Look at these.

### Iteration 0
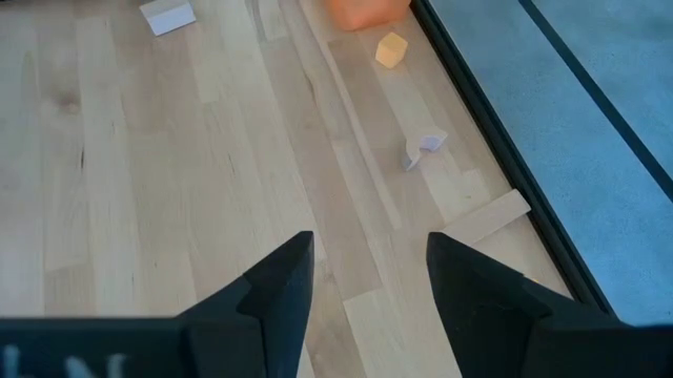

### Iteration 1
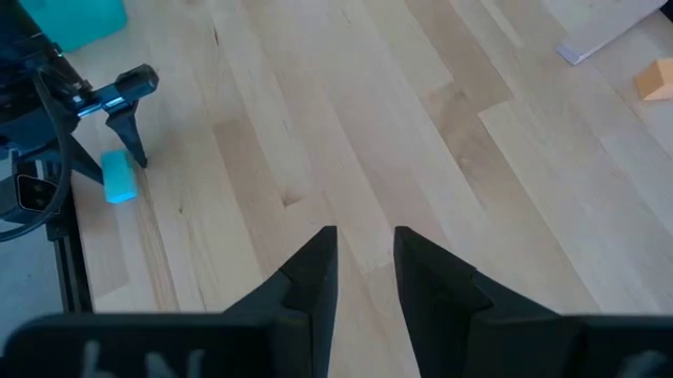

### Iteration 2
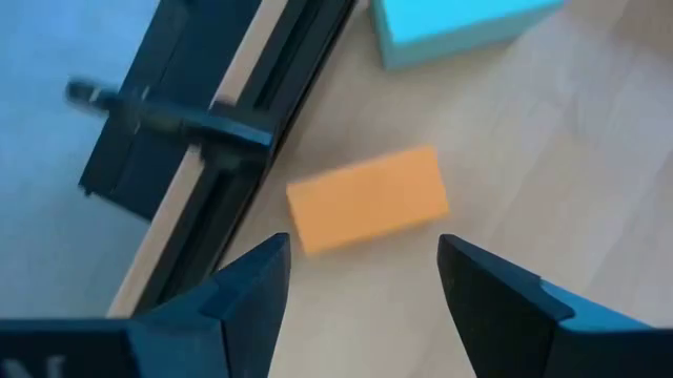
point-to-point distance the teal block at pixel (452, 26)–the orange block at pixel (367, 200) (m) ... 0.067
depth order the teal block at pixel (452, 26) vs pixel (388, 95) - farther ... pixel (388, 95)
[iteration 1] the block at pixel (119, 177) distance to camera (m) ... 0.384
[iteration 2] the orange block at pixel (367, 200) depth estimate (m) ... 0.132
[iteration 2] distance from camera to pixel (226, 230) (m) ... 0.140
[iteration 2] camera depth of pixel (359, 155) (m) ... 0.148
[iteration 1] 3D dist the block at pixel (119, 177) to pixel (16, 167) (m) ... 0.100
